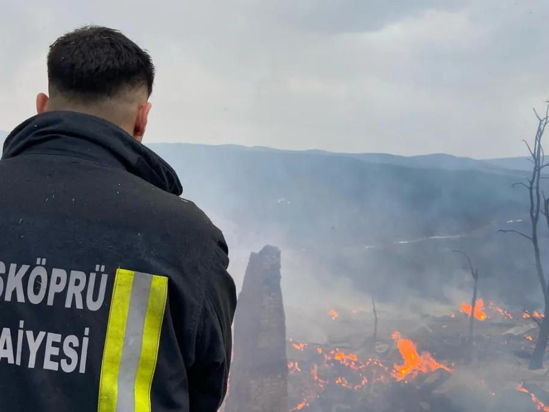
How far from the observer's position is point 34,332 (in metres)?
1.20

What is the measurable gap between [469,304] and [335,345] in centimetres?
539

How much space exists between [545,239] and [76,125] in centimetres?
1952

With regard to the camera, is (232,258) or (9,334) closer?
(9,334)

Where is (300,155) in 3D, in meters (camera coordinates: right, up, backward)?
(1.17, 2.28, -22.88)

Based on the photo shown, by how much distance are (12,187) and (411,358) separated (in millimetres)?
14390

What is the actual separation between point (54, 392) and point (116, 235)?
38 centimetres

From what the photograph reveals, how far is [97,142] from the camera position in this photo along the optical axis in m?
1.34

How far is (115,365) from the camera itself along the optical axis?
1.22 m

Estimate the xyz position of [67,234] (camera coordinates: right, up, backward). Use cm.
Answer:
(-49, -7, -122)

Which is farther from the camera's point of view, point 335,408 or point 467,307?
point 467,307

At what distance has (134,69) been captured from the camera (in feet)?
4.99

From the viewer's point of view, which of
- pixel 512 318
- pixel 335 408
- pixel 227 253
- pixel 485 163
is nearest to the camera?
pixel 227 253

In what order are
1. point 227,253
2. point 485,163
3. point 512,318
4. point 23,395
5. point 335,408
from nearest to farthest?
1. point 23,395
2. point 227,253
3. point 335,408
4. point 512,318
5. point 485,163

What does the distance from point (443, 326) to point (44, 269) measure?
16.2 meters

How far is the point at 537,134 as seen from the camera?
14.1 m

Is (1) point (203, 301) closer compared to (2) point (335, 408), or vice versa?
(1) point (203, 301)

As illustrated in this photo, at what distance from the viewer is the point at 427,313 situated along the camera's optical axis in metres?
17.5

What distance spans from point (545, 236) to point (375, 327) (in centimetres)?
772

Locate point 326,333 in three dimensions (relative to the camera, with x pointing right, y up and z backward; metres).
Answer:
(1.71, -4.19, -16.67)

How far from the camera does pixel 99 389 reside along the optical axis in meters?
1.20

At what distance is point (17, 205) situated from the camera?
4.04 feet

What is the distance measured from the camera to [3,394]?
1.19 metres
